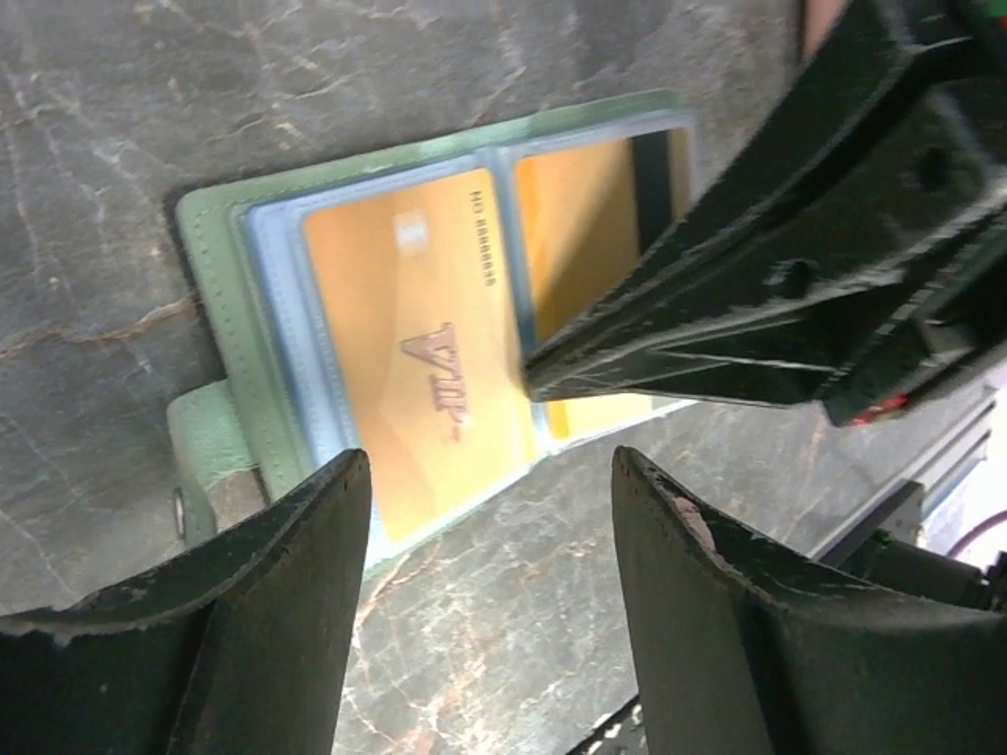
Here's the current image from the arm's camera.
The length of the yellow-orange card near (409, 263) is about 8.5 centimeters.
